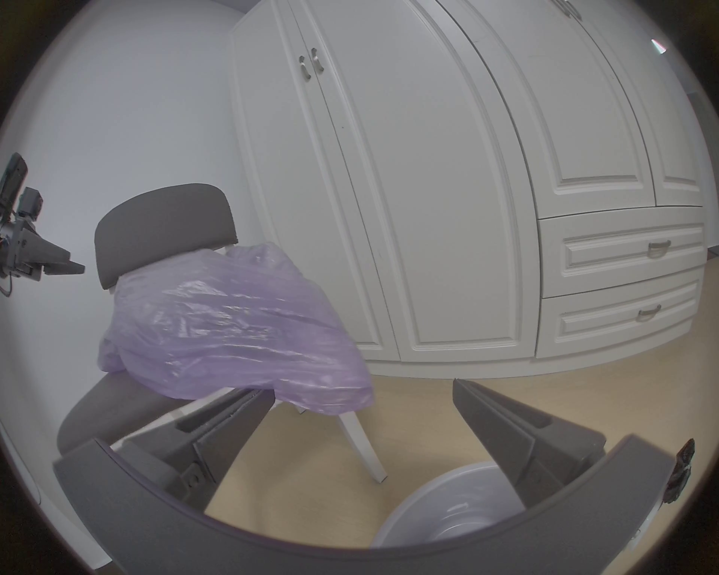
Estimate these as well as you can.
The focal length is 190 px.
[request] am i right that the spot at (260, 231) is further from camera than the spot at (380, 249)
Write 1 for yes and 0 for no.
[reply] 1
[request] Along the viewing direction, how far away is the spot at (191, 192)?
[reply] 15.0 inches.
[request] Give the depth of the spot at (453, 176) relative to the camera.
[reply] 14.1 inches.
[request] Guess how far the spot at (511, 163) is from the lens.
[reply] 11.5 inches.
